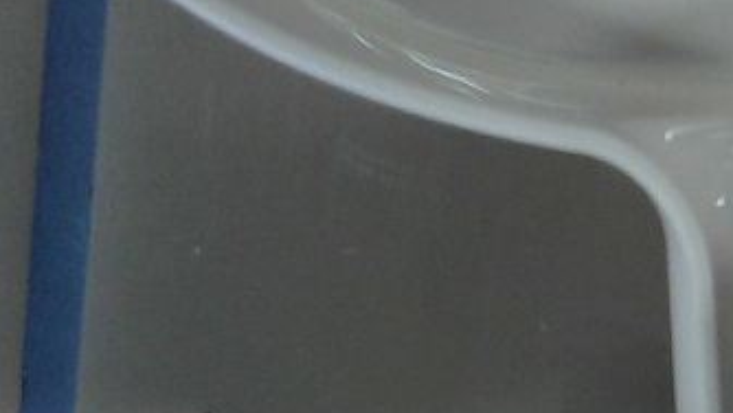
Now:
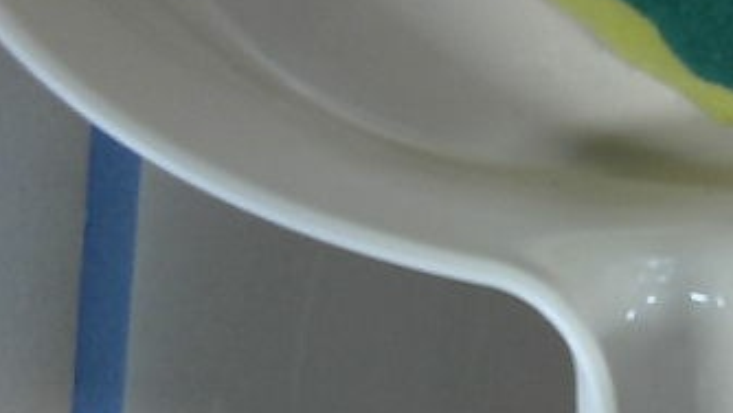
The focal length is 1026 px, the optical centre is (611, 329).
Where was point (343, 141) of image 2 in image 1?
out of view
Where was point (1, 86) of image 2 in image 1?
out of view
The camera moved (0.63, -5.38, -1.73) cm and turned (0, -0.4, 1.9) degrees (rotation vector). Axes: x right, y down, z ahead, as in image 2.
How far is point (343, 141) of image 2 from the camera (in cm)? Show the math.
Match in image 1: out of view, so can't triangulate
Depth ≈ 17.1 cm
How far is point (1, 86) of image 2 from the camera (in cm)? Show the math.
Match in image 1: out of view, so can't triangulate
Depth ≈ 18.2 cm
